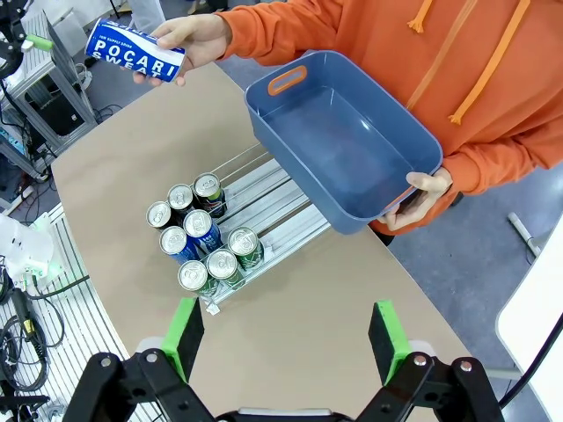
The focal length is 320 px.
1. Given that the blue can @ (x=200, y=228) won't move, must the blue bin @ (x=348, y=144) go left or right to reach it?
left
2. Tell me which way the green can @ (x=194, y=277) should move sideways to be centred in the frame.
right
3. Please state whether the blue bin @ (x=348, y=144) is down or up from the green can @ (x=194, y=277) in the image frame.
up
